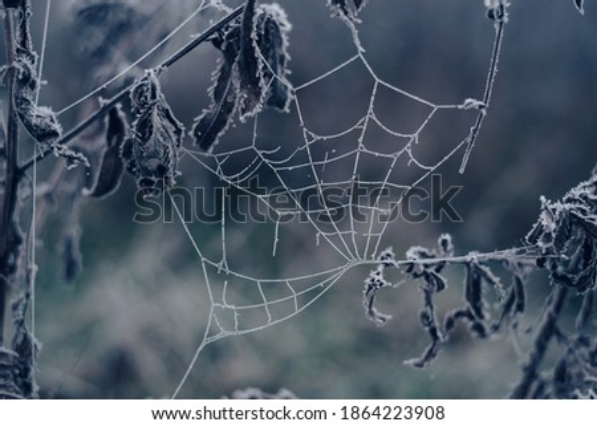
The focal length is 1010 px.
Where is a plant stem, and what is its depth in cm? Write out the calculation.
Location: (484, 93)
Endpoints: (462, 173), (504, 20)
Size in pixels = sqrt((504 - 462)**2 + (173 - 20)**2) = 159 px
Actual size ~ 5.4 cm
Depth = focal length * actual size / size in pixels = 1010 * 5.4 / 159 = 34.3 cm
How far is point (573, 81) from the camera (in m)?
0.359
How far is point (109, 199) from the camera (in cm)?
36.2
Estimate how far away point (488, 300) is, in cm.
37.0
